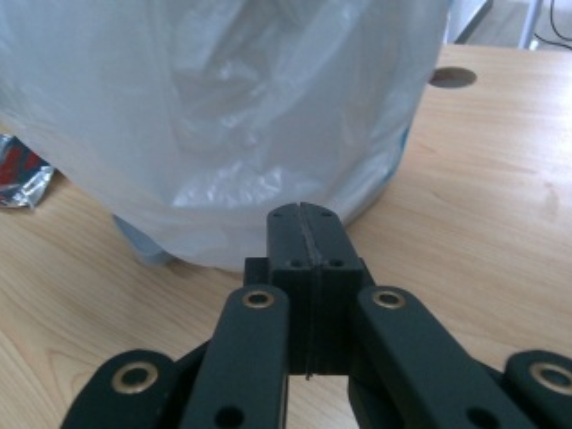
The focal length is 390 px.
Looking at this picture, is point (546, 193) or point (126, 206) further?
point (546, 193)

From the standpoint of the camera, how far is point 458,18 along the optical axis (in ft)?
5.555

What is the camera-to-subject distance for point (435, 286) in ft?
0.761

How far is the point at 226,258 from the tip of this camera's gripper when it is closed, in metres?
0.107

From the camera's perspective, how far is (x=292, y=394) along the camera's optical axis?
0.197 meters

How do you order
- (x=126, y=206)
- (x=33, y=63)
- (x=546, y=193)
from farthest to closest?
(x=546, y=193), (x=126, y=206), (x=33, y=63)

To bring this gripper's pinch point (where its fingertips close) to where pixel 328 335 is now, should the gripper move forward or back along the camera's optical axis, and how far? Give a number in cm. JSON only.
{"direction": "back", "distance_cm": 3.1}

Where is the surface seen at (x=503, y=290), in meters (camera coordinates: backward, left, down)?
(-0.225, -0.122, 0.043)

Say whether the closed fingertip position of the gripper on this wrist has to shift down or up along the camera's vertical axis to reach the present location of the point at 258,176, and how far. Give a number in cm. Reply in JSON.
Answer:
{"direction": "up", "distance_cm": 2.3}

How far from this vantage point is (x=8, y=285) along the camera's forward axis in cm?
27.6

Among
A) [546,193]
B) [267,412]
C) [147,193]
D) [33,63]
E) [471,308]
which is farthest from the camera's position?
[546,193]

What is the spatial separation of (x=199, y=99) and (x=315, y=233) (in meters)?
0.076

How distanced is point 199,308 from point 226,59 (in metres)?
0.157

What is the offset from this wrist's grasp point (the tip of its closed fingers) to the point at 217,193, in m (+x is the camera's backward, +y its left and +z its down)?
(-0.045, 0.031, -0.015)

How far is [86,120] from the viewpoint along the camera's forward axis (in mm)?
137

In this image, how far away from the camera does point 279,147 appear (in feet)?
0.538

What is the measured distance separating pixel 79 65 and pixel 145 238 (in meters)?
0.139

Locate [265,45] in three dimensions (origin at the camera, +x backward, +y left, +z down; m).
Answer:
(-0.144, 0.008, -0.063)

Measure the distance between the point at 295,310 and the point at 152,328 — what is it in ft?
0.599

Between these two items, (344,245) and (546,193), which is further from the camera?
(546,193)

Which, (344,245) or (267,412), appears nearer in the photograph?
(267,412)

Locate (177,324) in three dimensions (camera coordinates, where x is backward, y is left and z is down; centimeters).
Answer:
(-23.5, 6.6, 6.7)

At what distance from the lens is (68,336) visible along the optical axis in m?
0.237

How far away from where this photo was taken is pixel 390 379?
0.193ft

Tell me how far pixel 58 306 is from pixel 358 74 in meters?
0.240

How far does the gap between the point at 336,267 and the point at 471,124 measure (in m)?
0.316

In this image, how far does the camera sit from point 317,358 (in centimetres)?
8.2
